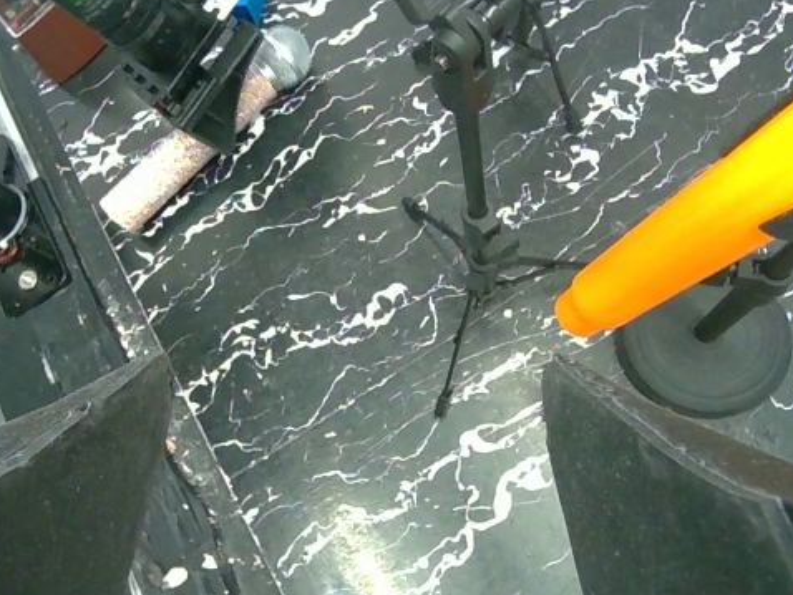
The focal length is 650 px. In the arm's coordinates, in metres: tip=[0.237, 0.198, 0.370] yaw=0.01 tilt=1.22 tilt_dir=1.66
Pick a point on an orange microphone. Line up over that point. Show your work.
Orange microphone: pixel (758, 186)
Spot straight below the gripper: (460, 474)
Error right in the picture ≈ 0.119 m
Error up in the picture ≈ 0.069 m
Picture right, in the arm's axes = (cos(yaw), sin(yaw)) = (cos(0.01), sin(0.01)) = (1.000, 0.010)
Picture up, in the arm's axes = (-sin(yaw), cos(yaw)) = (-0.010, 1.000)
Move = error right × picture right + error up × picture up = 0.119 × (1.000, 0.010) + 0.069 × (-0.010, 1.000) = (0.118, 0.070) m
Goal = tip + move = (0.237, 0.198) + (0.118, 0.070) = (0.355, 0.268) m
Length of the move = √(0.118² + 0.070²) = 0.137 m
Already lined up (within 0.02 m)? 0.137 ≥ 0.02, so no
